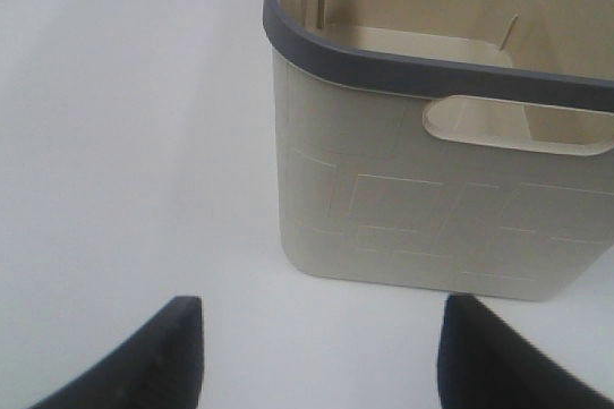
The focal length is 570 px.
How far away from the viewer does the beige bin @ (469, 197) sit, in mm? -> about 313 millimetres
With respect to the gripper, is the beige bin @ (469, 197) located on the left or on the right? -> right
